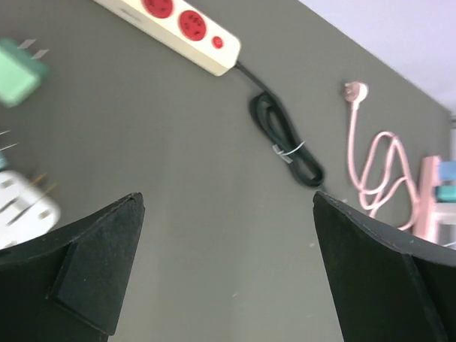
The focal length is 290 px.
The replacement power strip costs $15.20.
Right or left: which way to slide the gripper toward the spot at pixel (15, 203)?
left

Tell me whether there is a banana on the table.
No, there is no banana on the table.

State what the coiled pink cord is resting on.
The coiled pink cord is resting on the grey surface.

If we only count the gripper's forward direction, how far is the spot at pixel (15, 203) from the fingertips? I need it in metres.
0.051

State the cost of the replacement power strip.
The replacement power strip costs $15.20.

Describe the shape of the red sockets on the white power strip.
The red sockets are round.

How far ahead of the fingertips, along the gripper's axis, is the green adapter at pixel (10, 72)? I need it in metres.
0.136

